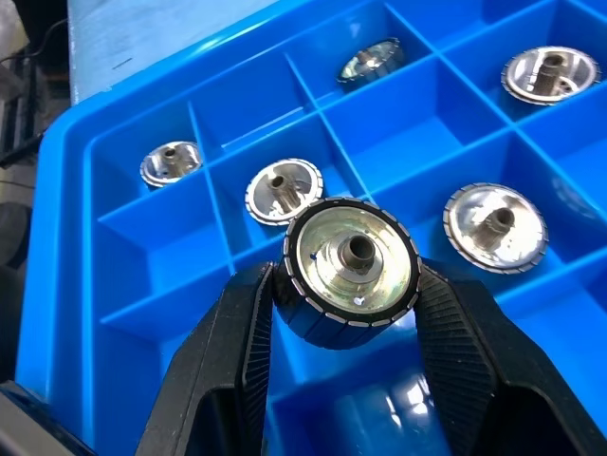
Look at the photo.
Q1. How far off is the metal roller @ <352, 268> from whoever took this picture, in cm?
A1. 8.9 cm from the camera.

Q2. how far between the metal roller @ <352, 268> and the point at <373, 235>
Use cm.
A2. The distance is about 1.3 cm.

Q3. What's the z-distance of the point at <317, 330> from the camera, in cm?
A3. The camera is 8.9 cm from the point at <317, 330>.

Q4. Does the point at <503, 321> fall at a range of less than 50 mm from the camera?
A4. no

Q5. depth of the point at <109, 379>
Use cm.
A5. I'd say 11.8 cm.

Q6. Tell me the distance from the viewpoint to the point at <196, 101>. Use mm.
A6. That's 186 mm.

